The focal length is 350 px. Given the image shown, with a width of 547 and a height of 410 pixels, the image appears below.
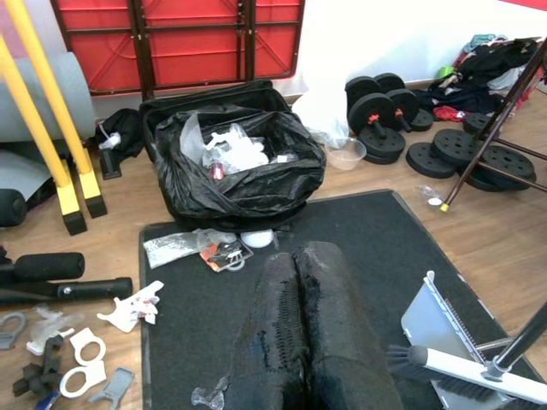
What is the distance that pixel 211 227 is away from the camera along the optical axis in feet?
3.117

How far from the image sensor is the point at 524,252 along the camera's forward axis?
108.1cm

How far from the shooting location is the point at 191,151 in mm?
960

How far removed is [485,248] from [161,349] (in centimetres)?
97.9

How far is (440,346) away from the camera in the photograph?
27.63 inches

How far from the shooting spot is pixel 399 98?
1389mm

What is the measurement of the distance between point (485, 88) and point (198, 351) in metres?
1.662

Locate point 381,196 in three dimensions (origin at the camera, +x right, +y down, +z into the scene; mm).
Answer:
(372, -22, 1200)

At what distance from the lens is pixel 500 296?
95.8 centimetres

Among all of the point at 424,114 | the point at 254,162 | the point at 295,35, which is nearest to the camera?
the point at 254,162

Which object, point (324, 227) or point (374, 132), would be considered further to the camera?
point (374, 132)

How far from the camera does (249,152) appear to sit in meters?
1.018

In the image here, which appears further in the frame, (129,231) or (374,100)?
(374,100)

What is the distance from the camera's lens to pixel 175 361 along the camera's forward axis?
76.5cm

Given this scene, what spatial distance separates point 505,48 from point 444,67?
25.5 cm

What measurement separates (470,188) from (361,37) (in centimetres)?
74.6

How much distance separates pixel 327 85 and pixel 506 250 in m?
0.840

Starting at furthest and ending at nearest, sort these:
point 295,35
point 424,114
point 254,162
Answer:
point 424,114 > point 295,35 > point 254,162

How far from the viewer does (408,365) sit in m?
0.590

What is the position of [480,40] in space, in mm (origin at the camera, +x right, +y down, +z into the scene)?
(995, -783, 1658)

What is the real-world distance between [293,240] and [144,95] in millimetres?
721

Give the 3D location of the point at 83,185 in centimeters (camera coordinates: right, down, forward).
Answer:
(-59.0, -5.4, 107.1)
